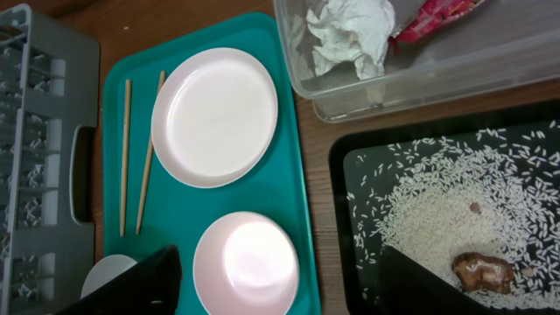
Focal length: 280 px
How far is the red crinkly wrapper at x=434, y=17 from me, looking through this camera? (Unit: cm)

Measured from the camera, the red crinkly wrapper at x=434, y=17 is 28.6 centimeters away.

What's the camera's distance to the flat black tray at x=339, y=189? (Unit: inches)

The camera is separated from the flat black tray at x=339, y=189 by 12.5 inches.

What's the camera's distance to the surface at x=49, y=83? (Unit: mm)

The surface at x=49, y=83 is at a depth of 411 millimeters.

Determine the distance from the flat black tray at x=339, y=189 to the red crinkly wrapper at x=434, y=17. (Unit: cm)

The distance from the flat black tray at x=339, y=189 to the red crinkly wrapper at x=434, y=17 is 20.2 centimeters.

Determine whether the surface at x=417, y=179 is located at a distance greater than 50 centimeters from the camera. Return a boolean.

False

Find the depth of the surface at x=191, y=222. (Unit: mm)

From the viewpoint of this photo, the surface at x=191, y=222 is 377 millimeters away.

